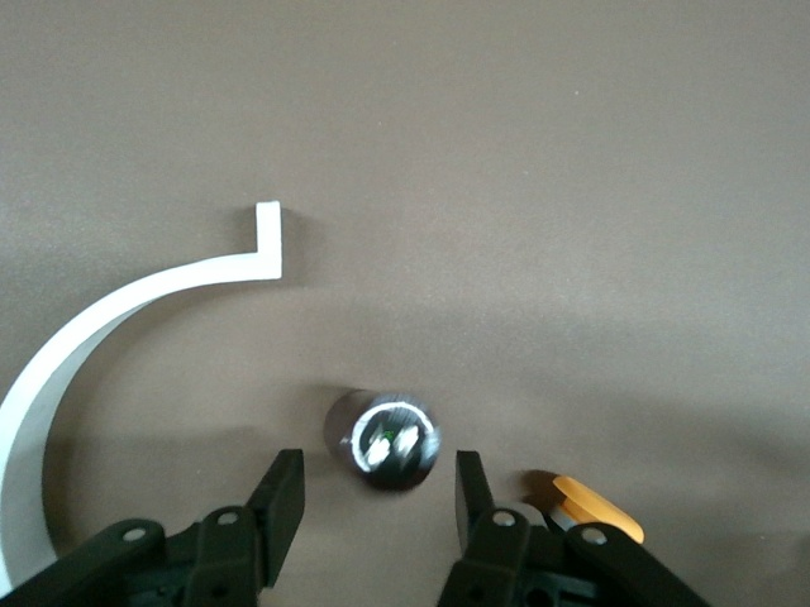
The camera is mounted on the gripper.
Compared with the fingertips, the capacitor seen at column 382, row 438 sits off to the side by 0.003 m to the right.
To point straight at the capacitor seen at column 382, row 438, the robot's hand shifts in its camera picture up.
